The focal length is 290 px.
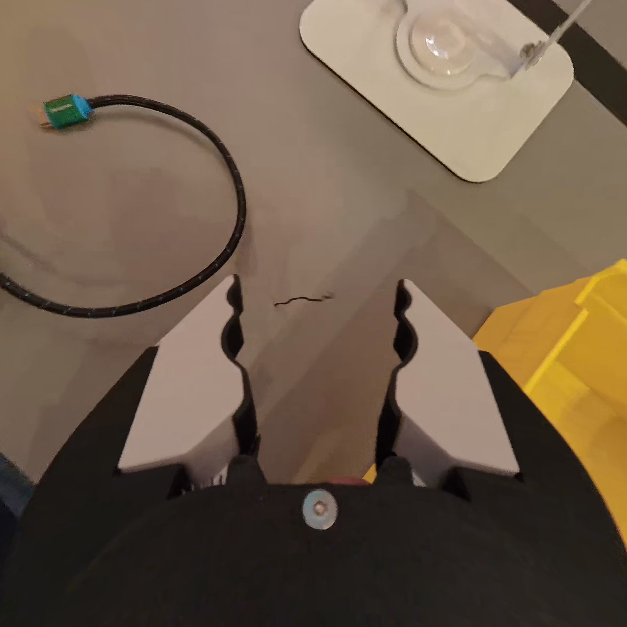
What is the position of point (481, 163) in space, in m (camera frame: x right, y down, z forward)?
(0.151, -0.135, 0.258)

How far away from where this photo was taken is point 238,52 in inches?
10.10

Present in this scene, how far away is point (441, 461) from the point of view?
0.205ft

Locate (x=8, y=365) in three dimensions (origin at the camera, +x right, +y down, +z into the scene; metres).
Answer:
(-0.232, 0.039, 0.230)

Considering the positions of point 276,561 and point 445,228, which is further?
point 445,228

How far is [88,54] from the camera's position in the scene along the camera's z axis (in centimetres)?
24.9

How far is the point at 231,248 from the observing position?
0.764ft

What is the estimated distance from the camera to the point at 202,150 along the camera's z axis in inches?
9.82

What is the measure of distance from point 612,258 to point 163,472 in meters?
0.372

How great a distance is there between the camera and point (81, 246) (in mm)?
239

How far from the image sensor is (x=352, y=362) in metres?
0.244

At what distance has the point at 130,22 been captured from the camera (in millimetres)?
253

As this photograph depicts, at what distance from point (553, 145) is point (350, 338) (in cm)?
26.3

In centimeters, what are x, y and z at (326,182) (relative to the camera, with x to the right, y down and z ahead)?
(1.1, -11.5, 25.3)

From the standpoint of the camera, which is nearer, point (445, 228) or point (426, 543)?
point (426, 543)

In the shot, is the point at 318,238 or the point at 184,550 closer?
the point at 184,550

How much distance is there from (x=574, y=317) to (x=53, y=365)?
1.137 ft

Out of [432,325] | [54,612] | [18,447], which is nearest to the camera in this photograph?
[54,612]

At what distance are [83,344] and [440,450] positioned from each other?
0.268 metres

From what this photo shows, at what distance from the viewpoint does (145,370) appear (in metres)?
0.082

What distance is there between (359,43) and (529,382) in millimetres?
308

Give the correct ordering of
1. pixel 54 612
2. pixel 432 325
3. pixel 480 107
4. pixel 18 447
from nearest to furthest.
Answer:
pixel 54 612 < pixel 432 325 < pixel 18 447 < pixel 480 107

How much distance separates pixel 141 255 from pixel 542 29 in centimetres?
42.8
